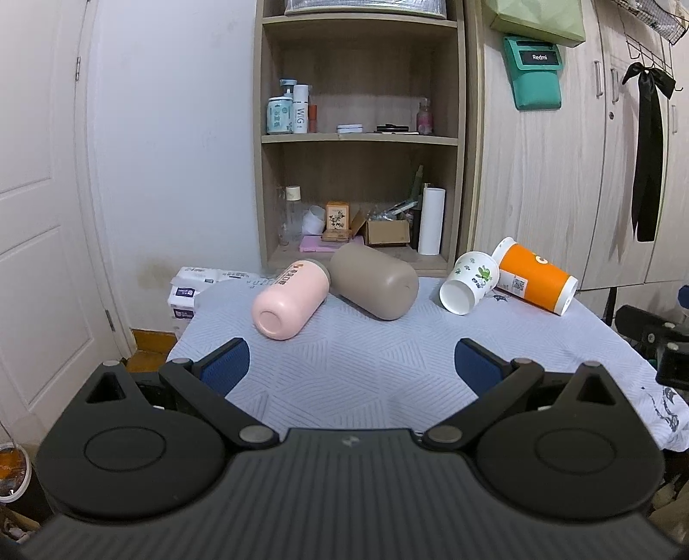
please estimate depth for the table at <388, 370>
It's 0.300 m away.
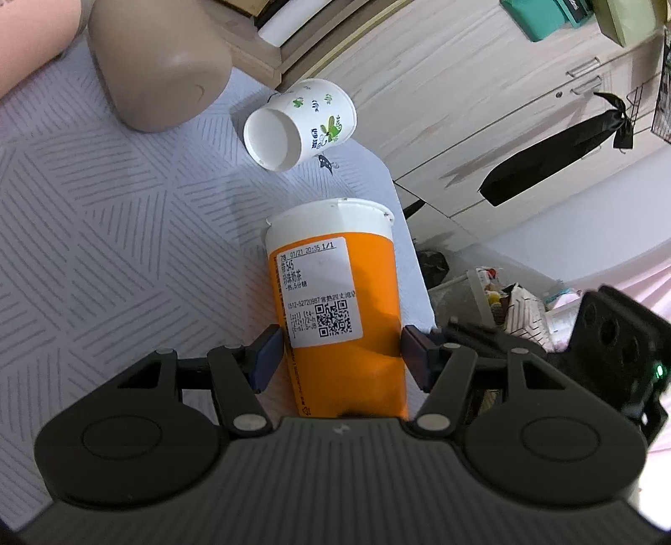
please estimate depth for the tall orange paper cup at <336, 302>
It's 0.136 m away.
